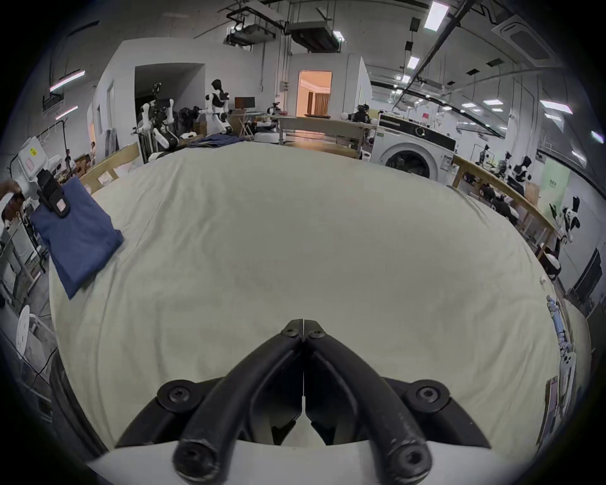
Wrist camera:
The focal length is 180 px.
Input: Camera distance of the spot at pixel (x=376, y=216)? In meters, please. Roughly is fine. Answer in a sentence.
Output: Relative to the camera, the spot at pixel (x=376, y=216) sits at a depth of 0.35 m.
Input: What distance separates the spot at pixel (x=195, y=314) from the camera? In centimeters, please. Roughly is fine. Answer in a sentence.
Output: From the lens, the spot at pixel (x=195, y=314) is about 16 cm away.
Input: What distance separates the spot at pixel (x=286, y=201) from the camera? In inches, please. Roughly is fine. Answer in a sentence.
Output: In camera coordinates, the spot at pixel (x=286, y=201) has a depth of 14 in.
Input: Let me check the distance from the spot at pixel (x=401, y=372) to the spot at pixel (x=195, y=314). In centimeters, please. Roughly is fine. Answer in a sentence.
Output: Measured point to point, the spot at pixel (x=401, y=372) and the spot at pixel (x=195, y=314) are 22 cm apart.
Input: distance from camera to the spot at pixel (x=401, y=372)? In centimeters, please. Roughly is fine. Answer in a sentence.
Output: Measured from the camera, the spot at pixel (x=401, y=372) is 13 cm away.
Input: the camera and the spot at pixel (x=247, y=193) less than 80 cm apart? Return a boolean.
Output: True
